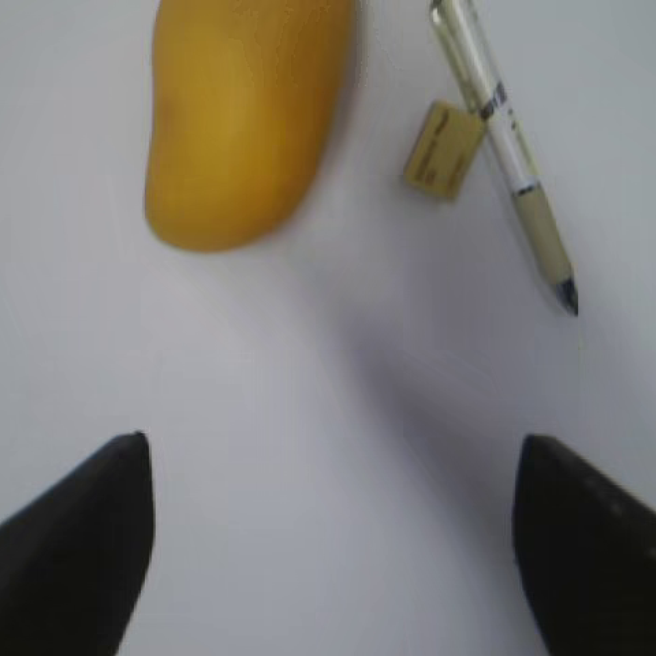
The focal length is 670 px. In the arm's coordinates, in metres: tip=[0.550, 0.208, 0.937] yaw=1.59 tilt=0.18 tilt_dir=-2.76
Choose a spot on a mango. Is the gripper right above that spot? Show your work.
Mango: at (250, 71)
Spot straight below the gripper: (348, 307)
Offset right in the image ≈ -0.030 m
Offset up in the image ≈ 0.084 m
Image right, in the arm's axes = (cos(yaw), sin(yaw)) = (cos(1.59), sin(1.59)) = (-0.019, 1.000)
Image up, in the arm's axes = (-sin(yaw), cos(yaw)) = (-1.000, -0.019)
Move = offset right × image right + offset up × image up = -0.030 × (-0.019, 1.000) + 0.084 × (-1.000, -0.019) = (-0.083, -0.032) m
New position = tip + move = (0.550, 0.208) + (-0.083, -0.032) = (0.467, 0.176) m
Distance to move = √((-0.083)² + (-0.032)²) = 0.089 m
Lined up (within 0.02 m)? 0.089 ≥ 0.02, so no
